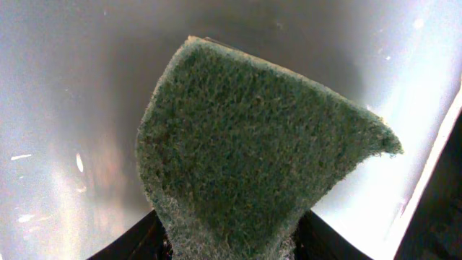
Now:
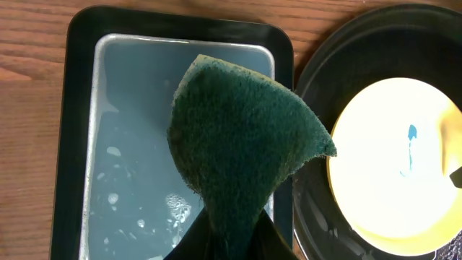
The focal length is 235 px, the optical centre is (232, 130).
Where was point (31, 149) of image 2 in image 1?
out of view
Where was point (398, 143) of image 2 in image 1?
out of view
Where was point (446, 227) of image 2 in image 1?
out of view
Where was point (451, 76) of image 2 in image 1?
out of view
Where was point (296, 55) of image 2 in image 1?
out of view
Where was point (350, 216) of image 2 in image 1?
out of view
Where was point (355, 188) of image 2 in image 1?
out of view
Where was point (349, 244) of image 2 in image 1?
out of view
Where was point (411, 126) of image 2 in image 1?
out of view
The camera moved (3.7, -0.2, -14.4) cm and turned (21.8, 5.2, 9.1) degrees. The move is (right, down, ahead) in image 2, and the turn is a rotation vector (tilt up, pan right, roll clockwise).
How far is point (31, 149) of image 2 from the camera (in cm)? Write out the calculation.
Same point in image 1: out of view, so can't triangulate
Depth by eye ≈ 20.4 cm
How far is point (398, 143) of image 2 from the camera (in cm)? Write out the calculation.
Same point in image 1: out of view, so can't triangulate
Depth by eye ≈ 26.8 cm
